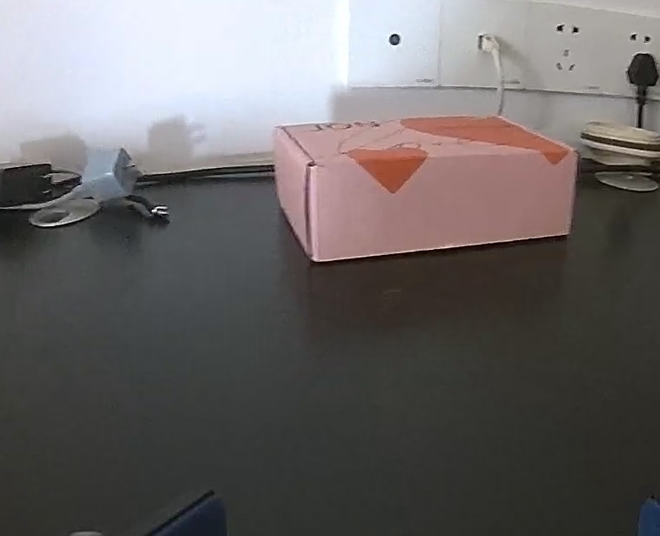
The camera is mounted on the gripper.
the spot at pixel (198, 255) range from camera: 15.5 inches
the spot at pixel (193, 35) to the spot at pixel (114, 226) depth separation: 3.9 inches
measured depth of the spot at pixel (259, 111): 22.8 inches
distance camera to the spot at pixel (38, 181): 19.6 inches
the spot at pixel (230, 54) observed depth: 21.9 inches
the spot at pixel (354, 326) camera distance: 12.1 inches
